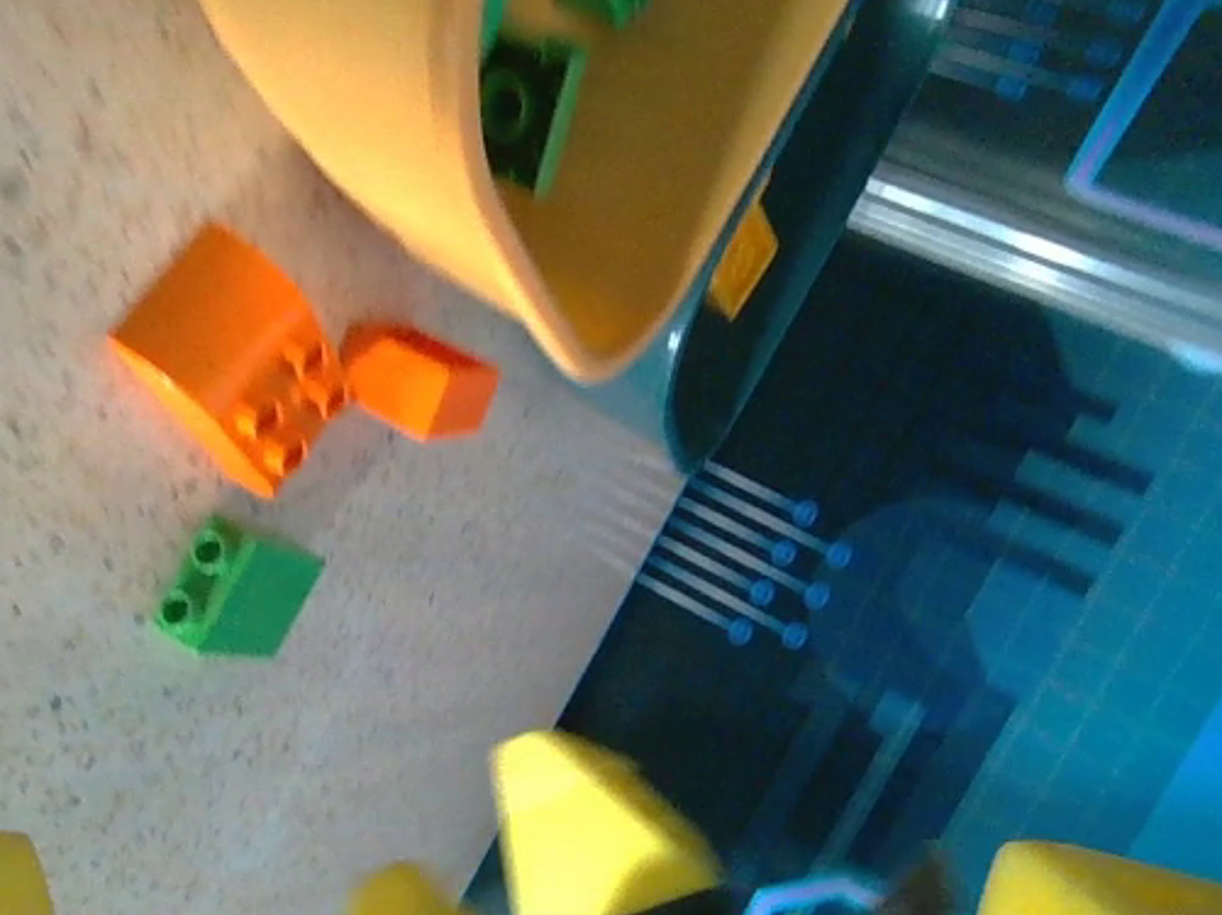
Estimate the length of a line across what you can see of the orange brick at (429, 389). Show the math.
Actual size ≈ 4.2 cm
Edges: (344, 347), (484, 417)
Size in the image = √((484 − 344)² + (417 − 347)²) = 157 px
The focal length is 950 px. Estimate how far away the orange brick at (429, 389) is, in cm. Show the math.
Distance from the camera = focal length × actual size / size in the image = 950 × 4.2 / 157 = 25.4 cm
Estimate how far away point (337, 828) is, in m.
0.429
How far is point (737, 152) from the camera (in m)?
0.245
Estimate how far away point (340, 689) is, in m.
0.354
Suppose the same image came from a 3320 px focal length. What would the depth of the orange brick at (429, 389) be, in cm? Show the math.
Distance from the camera = focal length × actual size / size in the image = 3320 × 4.2 / 157 = 88.8 cm
